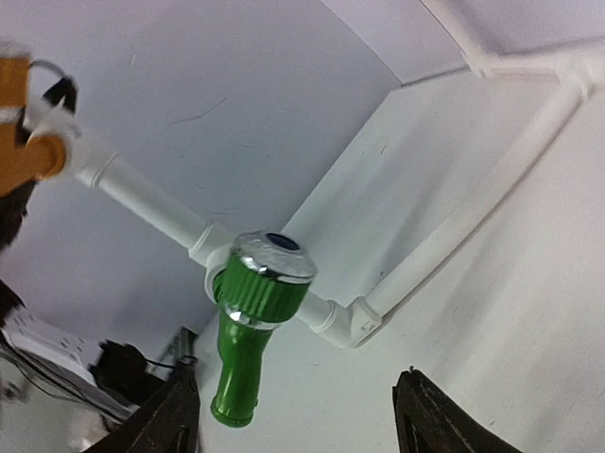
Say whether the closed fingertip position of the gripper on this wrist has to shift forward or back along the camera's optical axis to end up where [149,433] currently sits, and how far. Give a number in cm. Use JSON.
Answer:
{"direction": "back", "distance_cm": 3.6}

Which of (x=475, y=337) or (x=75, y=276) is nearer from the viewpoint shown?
(x=475, y=337)

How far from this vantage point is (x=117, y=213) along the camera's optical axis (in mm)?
577

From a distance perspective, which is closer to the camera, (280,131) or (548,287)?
(548,287)

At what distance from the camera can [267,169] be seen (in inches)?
25.47

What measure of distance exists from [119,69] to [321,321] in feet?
1.946

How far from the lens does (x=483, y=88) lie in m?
0.381

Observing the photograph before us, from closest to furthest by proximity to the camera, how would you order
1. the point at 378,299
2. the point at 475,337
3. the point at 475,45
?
the point at 475,337 < the point at 378,299 < the point at 475,45

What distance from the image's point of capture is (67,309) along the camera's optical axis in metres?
0.575

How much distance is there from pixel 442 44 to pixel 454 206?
0.386 metres

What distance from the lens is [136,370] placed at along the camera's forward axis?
1.455 ft

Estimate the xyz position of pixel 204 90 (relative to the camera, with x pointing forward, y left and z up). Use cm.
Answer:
(58.2, 17.8, 26.8)

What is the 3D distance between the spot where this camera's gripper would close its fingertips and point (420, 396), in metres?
0.036

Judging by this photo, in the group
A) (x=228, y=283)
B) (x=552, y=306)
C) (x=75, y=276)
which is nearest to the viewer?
(x=228, y=283)

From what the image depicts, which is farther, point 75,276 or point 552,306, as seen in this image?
point 75,276

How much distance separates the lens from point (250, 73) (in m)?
0.600

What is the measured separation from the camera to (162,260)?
2.030 feet

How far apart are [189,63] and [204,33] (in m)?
0.073

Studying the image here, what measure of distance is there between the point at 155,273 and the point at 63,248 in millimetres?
208

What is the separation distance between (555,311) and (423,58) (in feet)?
1.902

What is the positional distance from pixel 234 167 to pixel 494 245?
19.78 inches

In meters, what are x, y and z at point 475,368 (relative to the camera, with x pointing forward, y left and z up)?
(0.187, -0.123, -0.098)

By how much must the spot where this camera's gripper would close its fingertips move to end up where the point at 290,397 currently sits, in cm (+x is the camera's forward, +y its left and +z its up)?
(22.2, 0.8, -13.1)

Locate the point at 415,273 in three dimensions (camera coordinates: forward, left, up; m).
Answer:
(0.265, -0.102, -0.040)

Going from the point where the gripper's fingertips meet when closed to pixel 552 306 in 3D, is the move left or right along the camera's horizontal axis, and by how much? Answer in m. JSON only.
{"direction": "right", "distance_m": 0.168}

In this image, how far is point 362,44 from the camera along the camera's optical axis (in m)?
0.654

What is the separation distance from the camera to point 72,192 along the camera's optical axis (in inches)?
21.28
